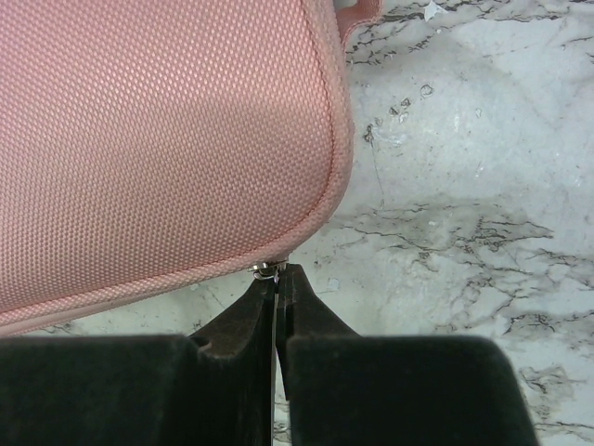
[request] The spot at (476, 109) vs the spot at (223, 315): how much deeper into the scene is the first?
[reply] 3.7 inches.
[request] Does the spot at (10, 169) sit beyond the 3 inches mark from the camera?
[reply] Yes.
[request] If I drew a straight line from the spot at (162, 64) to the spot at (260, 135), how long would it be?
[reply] 1.5 inches.
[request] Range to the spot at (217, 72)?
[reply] 4.4 inches.
